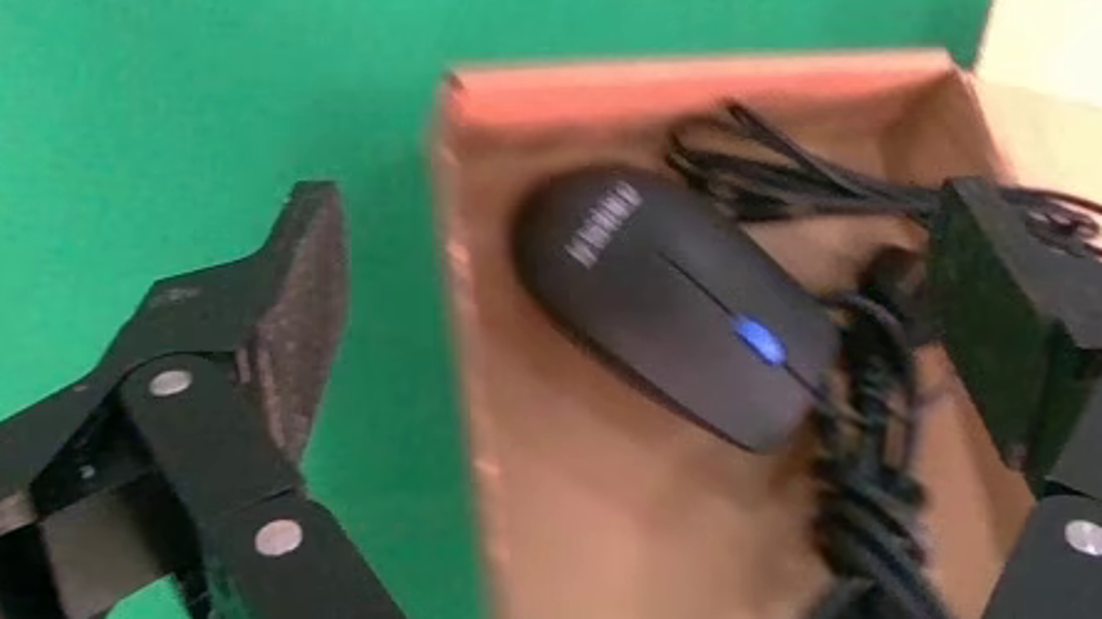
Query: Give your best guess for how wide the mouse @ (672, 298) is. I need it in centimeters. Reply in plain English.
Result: The true width of the mouse @ (672, 298) is 5.7 cm.
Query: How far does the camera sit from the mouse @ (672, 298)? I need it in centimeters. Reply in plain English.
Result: The z-distance from the camera to the mouse @ (672, 298) is 32.1 cm.
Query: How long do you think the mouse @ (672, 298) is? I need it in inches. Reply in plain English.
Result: The maximum extent of the mouse @ (672, 298) is roughly 4.2 in.
